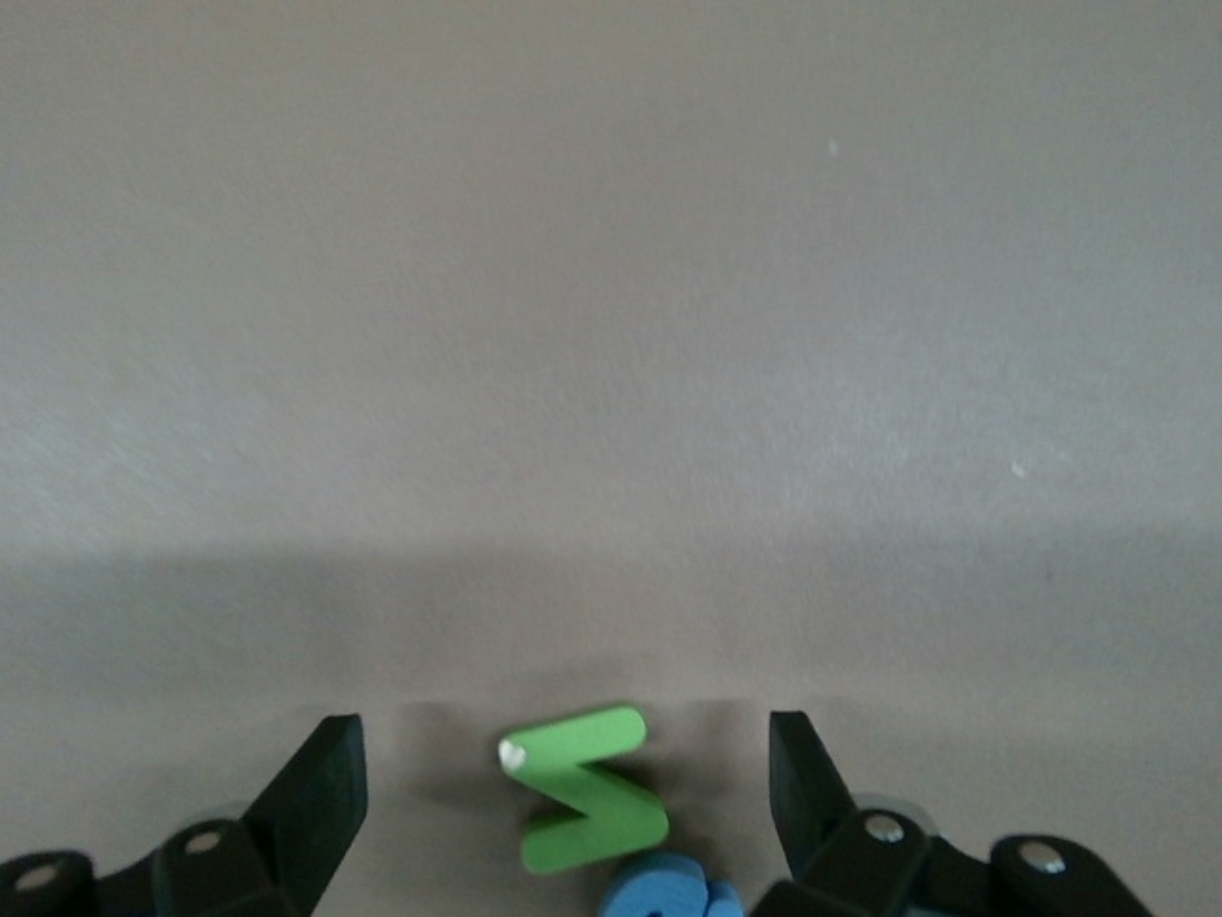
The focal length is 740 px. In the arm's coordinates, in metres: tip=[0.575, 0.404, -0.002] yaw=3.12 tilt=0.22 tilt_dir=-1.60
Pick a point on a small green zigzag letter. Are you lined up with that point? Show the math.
Small green zigzag letter: pixel (583, 789)
Where the gripper would land: (566, 730)
Error right in the picture ≈ 0.003 m
Error up in the picture ≈ -0.011 m
Picture right, in the arm's axes = (cos(yaw), sin(yaw)) = (cos(3.12), sin(3.12)) = (-1.000, 0.022)
Picture up, in the arm's axes = (-sin(yaw), cos(yaw)) = (-0.022, -1.000)
Move = error right × picture right + error up × picture up = 0.003 × (-1.000, 0.022) + (-0.011) × (-0.022, -1.000) = (-0.003, 0.011) m
Target = tip + move = (0.575, 0.404) + (-0.003, 0.011) = (0.572, 0.415) m
Length of the move = √((-0.003)² + 0.011²) = 0.011 m
Lined up (within 0.02 m)? 0.011 < 0.02, so yes
